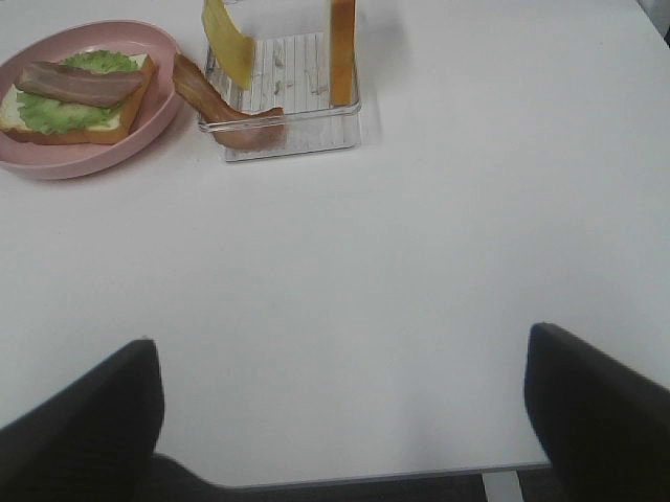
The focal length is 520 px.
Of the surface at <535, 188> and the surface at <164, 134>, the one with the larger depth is the surface at <164, 134>.
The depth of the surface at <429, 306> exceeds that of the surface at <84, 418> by 11 in.
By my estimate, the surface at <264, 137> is 17 in from the camera.
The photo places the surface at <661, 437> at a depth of 3 in.
